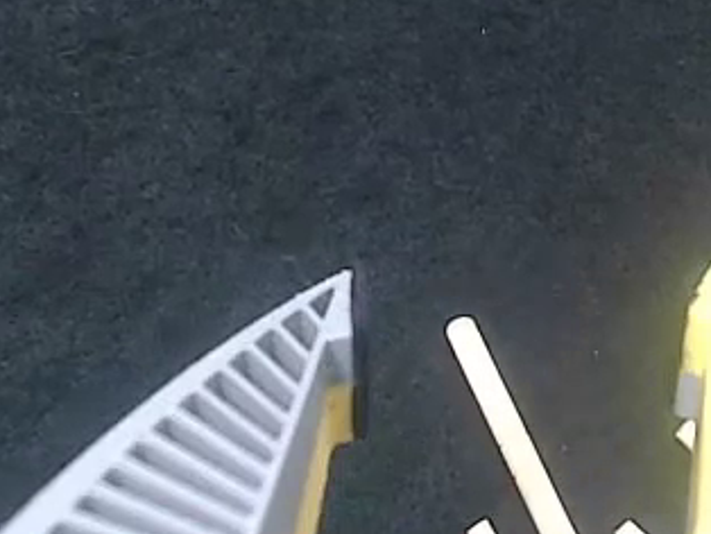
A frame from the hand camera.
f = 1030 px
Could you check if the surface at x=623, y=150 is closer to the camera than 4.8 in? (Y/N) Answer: N
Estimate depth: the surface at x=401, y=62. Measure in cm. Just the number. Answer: 22.1
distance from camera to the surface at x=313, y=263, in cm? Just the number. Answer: 19.9
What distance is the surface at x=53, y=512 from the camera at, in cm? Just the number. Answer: 9.3
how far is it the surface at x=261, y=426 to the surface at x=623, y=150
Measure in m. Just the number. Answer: 0.141
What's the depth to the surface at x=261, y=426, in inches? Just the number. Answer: 4.1
